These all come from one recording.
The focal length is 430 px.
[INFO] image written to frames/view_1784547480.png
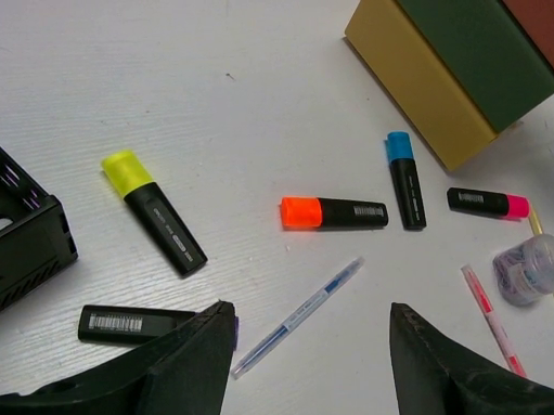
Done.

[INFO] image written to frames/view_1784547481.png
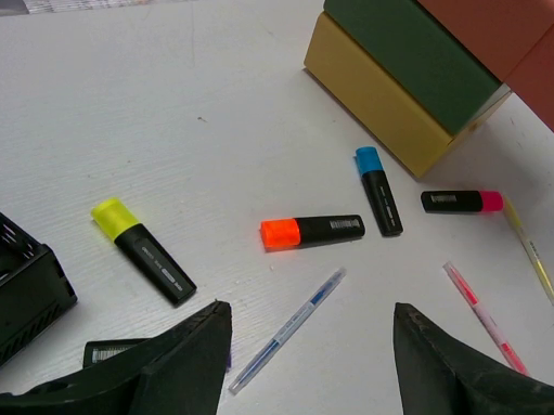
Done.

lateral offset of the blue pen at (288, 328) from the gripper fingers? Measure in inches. 1.1 inches to the left, approximately.
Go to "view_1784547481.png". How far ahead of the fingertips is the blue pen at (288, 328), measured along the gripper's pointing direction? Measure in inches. Roughly 4.3 inches ahead of the tips.
